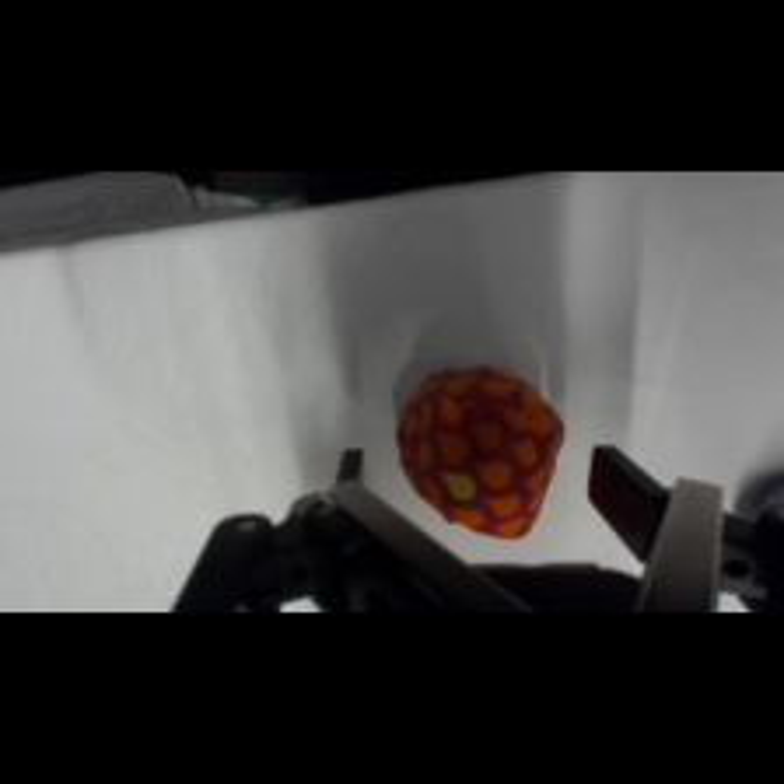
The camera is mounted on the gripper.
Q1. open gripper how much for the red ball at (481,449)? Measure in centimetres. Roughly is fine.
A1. Approximately 6 cm.

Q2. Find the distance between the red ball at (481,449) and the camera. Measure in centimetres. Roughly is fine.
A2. Approximately 15 cm.

